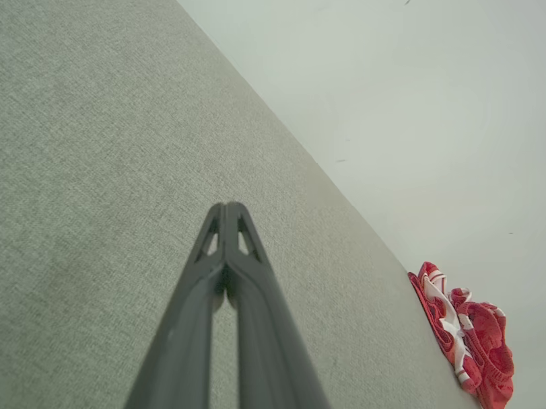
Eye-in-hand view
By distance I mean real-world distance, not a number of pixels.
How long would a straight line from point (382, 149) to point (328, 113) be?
Straight line: 128 mm.

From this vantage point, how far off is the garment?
About 511 mm.

